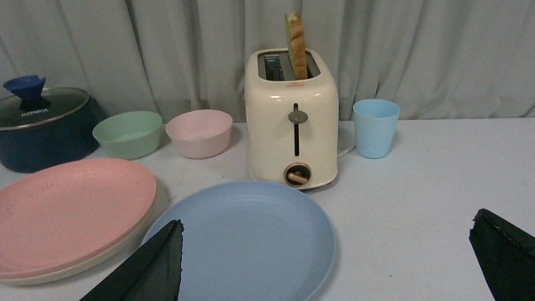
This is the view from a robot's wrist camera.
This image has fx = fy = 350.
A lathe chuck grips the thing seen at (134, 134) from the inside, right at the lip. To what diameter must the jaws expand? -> About 11 centimetres
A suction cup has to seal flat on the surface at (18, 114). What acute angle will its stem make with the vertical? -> About 10°
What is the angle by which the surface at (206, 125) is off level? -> About 62°
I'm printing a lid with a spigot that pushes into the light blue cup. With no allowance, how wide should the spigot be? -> About 7 centimetres
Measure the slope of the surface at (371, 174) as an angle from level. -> About 0°
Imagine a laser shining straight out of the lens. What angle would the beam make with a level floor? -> About 32°
